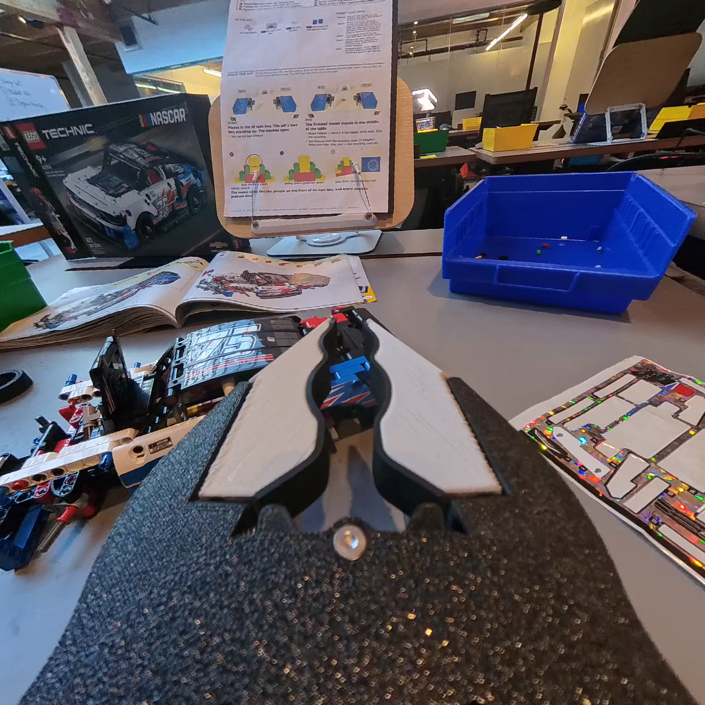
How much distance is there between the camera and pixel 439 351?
29.9cm

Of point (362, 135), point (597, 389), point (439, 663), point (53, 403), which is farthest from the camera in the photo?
point (362, 135)

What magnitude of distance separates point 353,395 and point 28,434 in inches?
11.35

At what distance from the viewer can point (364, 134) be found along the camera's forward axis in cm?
48.3

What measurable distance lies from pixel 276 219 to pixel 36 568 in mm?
479

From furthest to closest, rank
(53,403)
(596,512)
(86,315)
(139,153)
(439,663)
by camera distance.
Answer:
(139,153)
(86,315)
(53,403)
(596,512)
(439,663)

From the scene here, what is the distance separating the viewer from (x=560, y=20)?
4882 millimetres

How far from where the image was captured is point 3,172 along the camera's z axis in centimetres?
229.2

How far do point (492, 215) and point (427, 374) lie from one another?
57.3 centimetres

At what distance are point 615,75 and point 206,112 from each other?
1.751m

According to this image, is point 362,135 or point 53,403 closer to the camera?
point 53,403

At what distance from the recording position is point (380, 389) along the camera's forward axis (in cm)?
10.3

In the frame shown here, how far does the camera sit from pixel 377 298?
16.15 inches

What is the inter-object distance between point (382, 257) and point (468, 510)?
0.523 metres

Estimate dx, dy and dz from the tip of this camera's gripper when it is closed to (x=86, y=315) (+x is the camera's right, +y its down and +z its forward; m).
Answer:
(-0.357, -0.036, 0.245)

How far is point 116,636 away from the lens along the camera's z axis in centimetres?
4.1

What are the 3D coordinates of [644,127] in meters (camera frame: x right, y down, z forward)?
(1.308, -1.008, 1.324)

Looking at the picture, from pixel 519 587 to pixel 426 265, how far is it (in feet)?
1.607

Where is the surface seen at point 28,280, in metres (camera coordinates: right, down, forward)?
(-0.486, -0.108, 0.443)

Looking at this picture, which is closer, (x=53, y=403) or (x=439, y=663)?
(x=439, y=663)

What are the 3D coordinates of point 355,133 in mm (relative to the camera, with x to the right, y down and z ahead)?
(6, -359, 484)

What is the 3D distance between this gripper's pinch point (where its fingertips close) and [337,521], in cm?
11.5

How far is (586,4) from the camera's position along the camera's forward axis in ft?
16.087

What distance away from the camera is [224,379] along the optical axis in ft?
0.611

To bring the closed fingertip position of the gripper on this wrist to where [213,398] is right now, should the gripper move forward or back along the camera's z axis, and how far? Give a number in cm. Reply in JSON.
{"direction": "forward", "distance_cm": 5.1}

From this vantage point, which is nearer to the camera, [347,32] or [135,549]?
[135,549]

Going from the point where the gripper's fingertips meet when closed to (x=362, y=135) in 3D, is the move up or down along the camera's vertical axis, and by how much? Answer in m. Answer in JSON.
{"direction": "up", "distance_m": 0.341}
